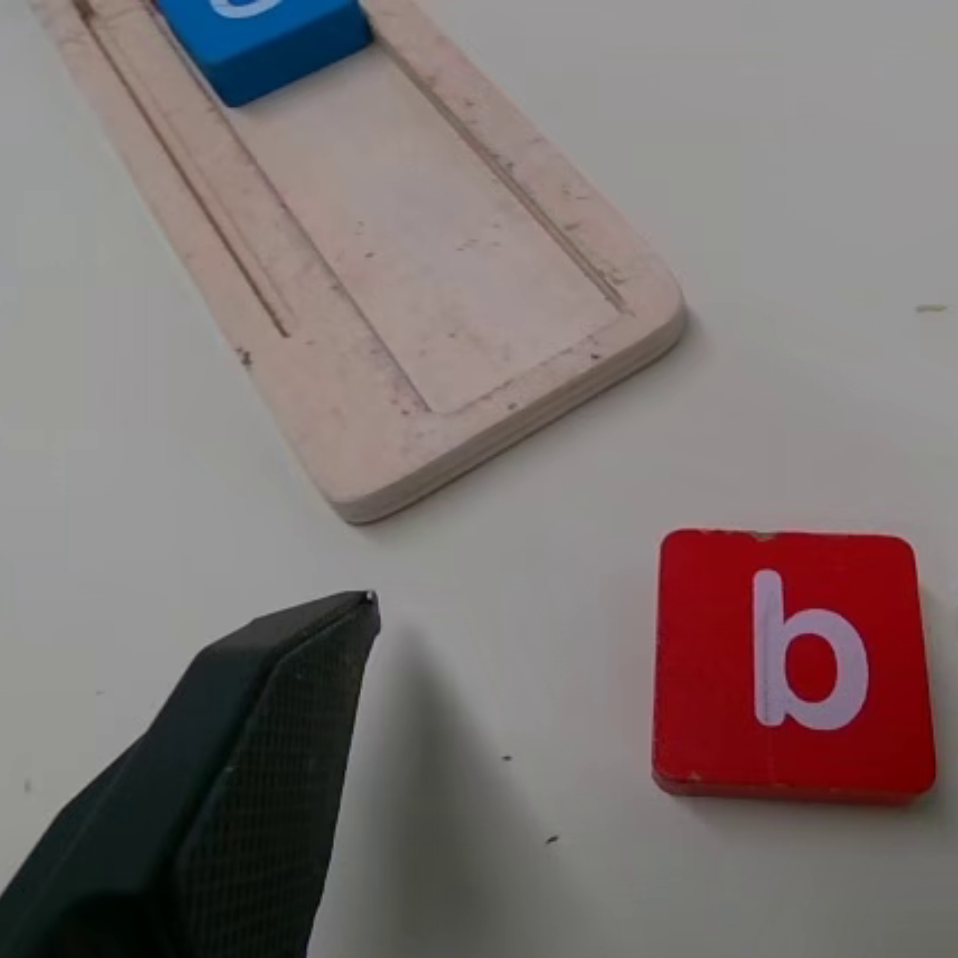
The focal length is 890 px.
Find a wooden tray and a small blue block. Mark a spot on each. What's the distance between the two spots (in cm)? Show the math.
Wooden tray: at (415, 278), depth ≈ 13.5 cm
Small blue block: at (251, 45), depth ≈ 15.1 cm
Gap across the image ≈ 5.5 cm
Depth gap = 15.1 − 13.5 = 1.6 cm
Distance = √(gap across the image² + depth gap²) = √(5.5² + 1.6²) = 5.7 cm
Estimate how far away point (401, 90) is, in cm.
15.5
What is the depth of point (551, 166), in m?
0.140
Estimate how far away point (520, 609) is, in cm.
11.2
